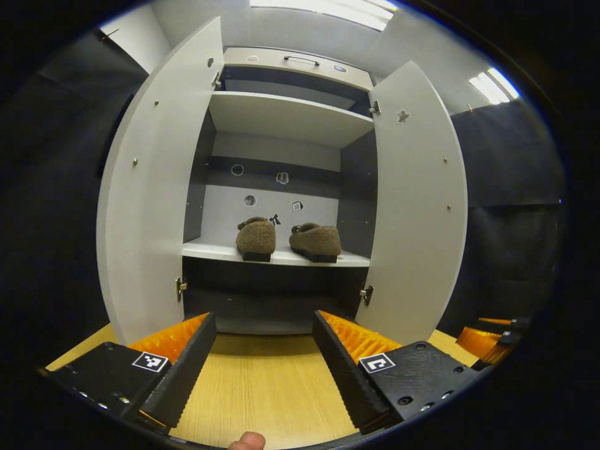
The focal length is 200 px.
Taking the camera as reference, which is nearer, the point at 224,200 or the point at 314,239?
the point at 314,239

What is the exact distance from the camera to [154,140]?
178 mm

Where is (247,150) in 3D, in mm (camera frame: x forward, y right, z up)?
(607, -169, 282)

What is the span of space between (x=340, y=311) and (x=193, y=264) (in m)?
0.52

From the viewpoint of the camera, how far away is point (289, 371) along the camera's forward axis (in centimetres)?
37.6

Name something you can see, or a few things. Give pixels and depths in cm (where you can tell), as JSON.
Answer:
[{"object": "wooden table", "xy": [261, 394]}, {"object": "shoe cabinet", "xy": [289, 119], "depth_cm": 49.7}]

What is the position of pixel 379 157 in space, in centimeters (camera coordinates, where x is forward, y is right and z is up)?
(47.7, 21.7, 20.1)

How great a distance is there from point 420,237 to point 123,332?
1.588ft

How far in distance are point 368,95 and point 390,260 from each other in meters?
0.56

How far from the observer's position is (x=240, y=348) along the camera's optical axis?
44.0 centimetres

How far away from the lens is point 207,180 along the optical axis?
0.58 metres

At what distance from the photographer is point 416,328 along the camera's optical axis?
28.7 centimetres

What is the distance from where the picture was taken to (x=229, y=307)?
51.4 centimetres

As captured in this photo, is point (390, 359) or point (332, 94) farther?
point (332, 94)

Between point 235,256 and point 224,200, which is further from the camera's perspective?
point 224,200

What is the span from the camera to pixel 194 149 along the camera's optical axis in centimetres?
34.8

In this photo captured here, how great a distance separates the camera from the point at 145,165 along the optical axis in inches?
6.85

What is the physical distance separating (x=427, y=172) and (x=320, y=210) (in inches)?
16.44
